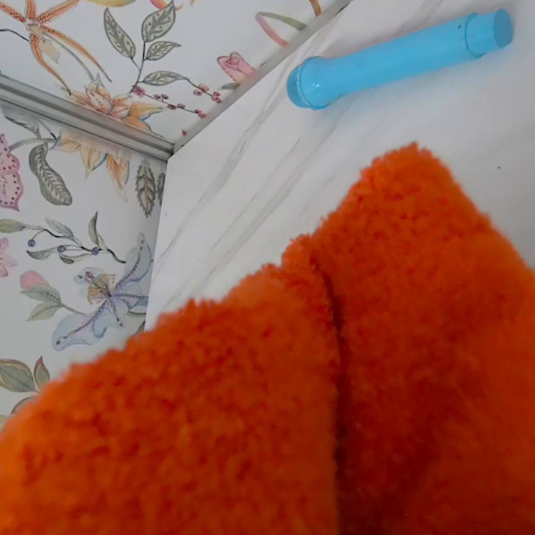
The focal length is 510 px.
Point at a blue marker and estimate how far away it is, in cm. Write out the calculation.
Position in the image: (324, 79)
Edges: (288, 92), (511, 19)
Span in the image = √((511 - 288)² + (92 - 19)²) = 235 px
Physical span ≈ 21.4 cm
Distance from the camera = focal length · physical span / span in the image = 510 · 21.4 / 235 = 46.4 cm
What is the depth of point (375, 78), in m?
0.446
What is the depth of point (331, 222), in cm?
8.5
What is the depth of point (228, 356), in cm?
6.4
